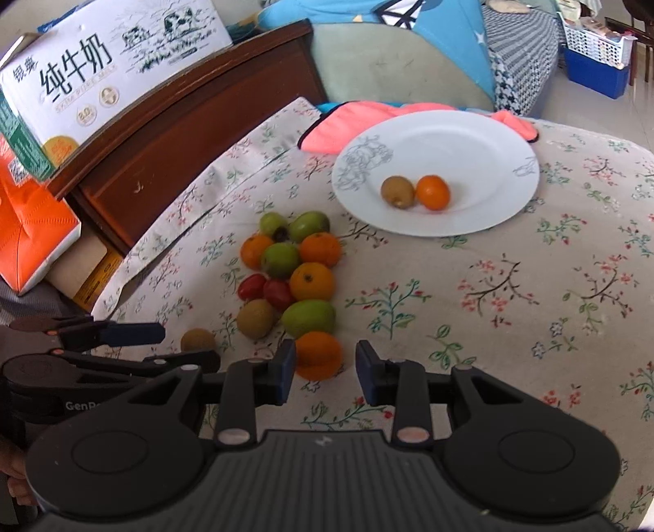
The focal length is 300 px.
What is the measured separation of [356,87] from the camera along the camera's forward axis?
474 mm

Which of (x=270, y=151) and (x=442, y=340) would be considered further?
(x=270, y=151)

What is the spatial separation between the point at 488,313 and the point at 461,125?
0.229 m

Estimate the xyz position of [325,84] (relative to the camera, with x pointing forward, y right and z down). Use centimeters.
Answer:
(51.0, 0.6, -37.0)

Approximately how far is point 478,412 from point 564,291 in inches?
6.40

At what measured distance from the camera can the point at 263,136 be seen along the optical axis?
1.395 feet

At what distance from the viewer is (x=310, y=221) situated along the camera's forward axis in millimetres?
252

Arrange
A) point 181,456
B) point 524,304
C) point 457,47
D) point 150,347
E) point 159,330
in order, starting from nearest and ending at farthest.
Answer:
point 181,456 → point 524,304 → point 159,330 → point 150,347 → point 457,47

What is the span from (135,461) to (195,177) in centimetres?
42.9

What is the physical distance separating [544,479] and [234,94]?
506mm

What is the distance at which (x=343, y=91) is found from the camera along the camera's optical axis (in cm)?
49.8

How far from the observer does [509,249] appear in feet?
0.636

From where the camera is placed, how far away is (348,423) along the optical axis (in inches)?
6.40

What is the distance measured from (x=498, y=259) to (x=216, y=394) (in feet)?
0.648

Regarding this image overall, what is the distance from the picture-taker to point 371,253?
23.7 centimetres

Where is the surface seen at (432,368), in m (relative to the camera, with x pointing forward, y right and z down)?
(0.166, 0.065, 0.055)

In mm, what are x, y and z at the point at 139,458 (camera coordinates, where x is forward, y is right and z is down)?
(43, -35, 35)

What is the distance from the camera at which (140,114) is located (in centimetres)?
29.5

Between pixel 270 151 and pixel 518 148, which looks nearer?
pixel 518 148

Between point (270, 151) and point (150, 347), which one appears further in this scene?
point (270, 151)

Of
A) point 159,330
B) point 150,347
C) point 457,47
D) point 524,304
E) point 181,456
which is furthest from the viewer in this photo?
point 457,47

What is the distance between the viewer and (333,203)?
29.1 centimetres

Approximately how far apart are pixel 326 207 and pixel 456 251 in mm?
136
